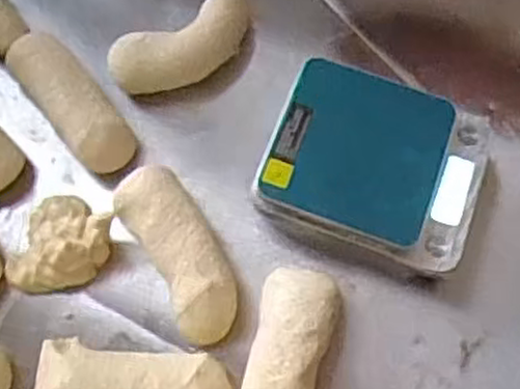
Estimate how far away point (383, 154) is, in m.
0.44
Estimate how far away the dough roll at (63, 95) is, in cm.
49.5
